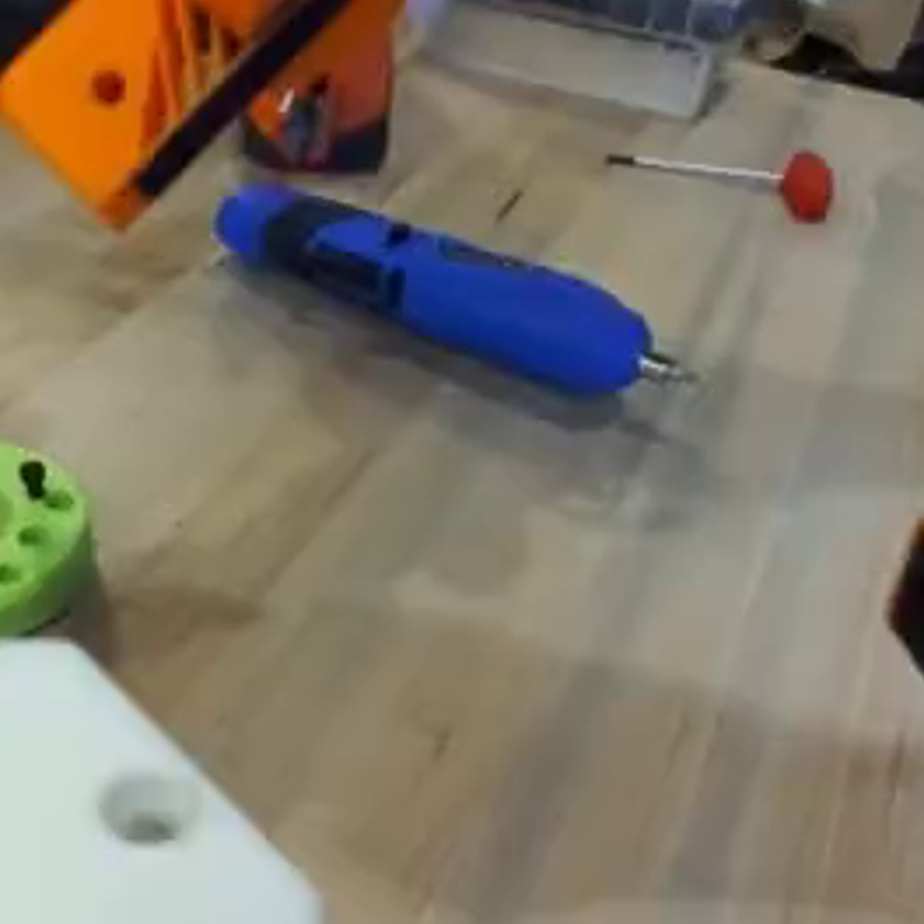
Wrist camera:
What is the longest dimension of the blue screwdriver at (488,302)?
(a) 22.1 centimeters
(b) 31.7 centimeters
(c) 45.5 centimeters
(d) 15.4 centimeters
(a) 22.1 centimeters

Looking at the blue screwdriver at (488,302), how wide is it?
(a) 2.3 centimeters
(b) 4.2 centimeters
(b) 4.2 centimeters

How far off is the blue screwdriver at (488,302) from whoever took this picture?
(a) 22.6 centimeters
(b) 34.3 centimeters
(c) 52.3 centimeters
(c) 52.3 centimeters

